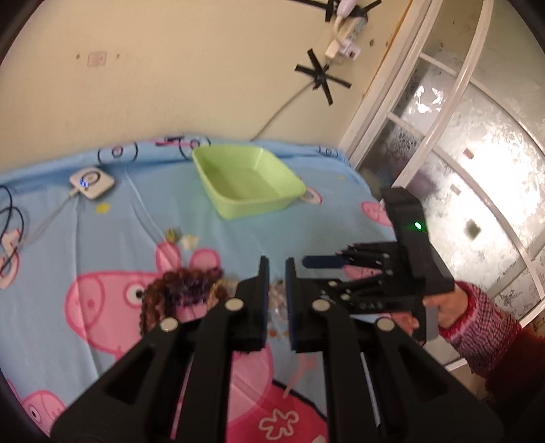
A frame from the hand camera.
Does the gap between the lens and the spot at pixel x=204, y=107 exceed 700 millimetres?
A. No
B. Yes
A.
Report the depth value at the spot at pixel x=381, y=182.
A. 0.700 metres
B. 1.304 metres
A.
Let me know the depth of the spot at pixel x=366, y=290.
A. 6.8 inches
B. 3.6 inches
A.
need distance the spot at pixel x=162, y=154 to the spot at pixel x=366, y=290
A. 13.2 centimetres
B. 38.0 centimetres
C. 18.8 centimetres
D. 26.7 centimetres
B.
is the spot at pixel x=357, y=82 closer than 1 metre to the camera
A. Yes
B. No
A.
